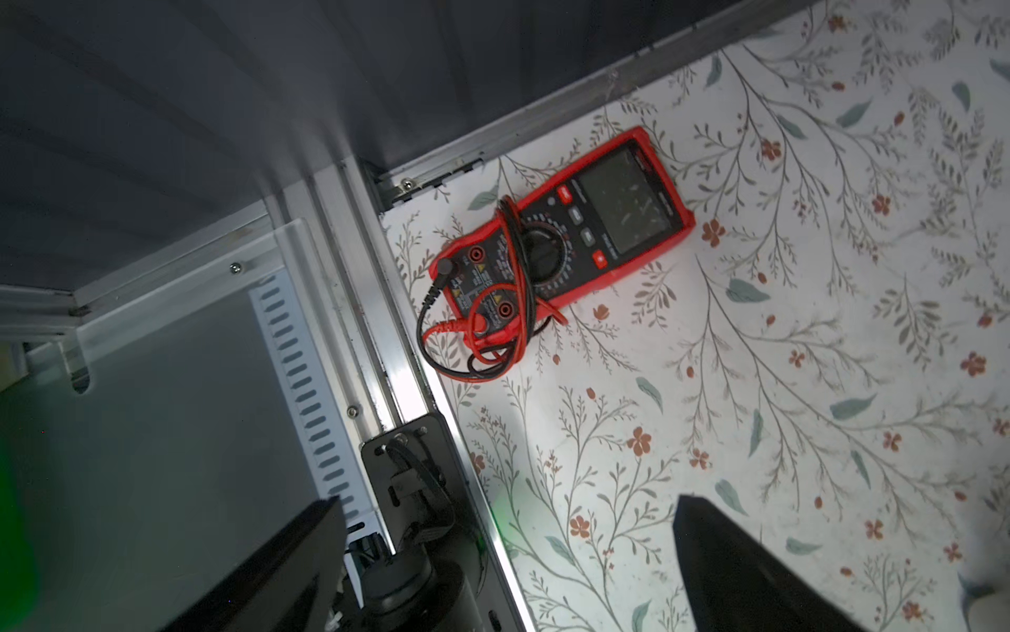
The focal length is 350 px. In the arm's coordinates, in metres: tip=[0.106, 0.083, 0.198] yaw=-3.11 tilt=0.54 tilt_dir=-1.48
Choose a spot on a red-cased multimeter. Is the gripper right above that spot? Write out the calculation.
Red-cased multimeter: pixel (605, 216)
Spot straight below the gripper: (513, 401)
Error right in the picture ≈ 0.064 m
Error up in the picture ≈ 0.122 m
Picture right, in the arm's axes = (cos(yaw), sin(yaw)) = (cos(-3.11), sin(-3.11)) = (-1.000, -0.032)
Picture up, in the arm's axes = (-sin(yaw), cos(yaw)) = (0.032, -1.000)
Move = error right × picture right + error up × picture up = 0.064 × (-1.000, -0.032) + 0.122 × (0.032, -1.000) = (-0.060, -0.124) m
Target = tip + move = (0.106, 0.083) + (-0.060, -0.124) = (0.046, -0.041) m
Length of the move = √((-0.060)² + (-0.124)²) = 0.138 m
Lined up (within 0.02 m)? 0.138 ≥ 0.02, so no
